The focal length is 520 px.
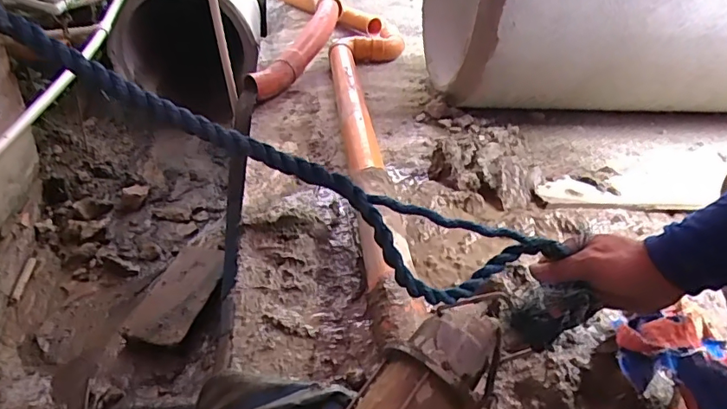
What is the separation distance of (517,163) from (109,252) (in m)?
1.326

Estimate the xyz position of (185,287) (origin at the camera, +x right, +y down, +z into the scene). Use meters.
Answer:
(-0.538, 0.251, 1.547)

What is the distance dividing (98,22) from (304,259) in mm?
1244

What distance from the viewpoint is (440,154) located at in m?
1.103

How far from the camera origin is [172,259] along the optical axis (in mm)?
1719

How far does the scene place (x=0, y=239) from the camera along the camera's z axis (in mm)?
1517

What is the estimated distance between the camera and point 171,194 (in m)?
1.932

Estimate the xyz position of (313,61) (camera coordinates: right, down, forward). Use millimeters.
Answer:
(-175, -501, 1810)

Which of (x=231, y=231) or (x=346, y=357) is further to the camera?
(x=231, y=231)

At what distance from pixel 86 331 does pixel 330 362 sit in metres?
1.020

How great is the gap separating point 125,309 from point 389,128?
95.9 centimetres

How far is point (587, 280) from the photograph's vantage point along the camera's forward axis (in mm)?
512

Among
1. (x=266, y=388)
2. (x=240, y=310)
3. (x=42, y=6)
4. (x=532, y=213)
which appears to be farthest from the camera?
(x=42, y=6)

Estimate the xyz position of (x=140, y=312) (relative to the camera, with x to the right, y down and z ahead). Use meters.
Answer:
(-0.629, 0.306, 1.444)

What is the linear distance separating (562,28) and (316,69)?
33.55 inches

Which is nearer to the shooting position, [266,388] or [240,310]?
[266,388]

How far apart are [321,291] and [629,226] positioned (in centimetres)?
61.5

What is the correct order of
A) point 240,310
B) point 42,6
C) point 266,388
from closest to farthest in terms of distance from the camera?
point 266,388 < point 240,310 < point 42,6

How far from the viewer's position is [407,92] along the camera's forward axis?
5.708 ft

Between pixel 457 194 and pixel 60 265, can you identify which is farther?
pixel 60 265

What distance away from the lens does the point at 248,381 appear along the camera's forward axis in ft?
2.389

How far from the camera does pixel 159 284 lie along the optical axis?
1.545m

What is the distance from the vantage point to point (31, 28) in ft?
1.195
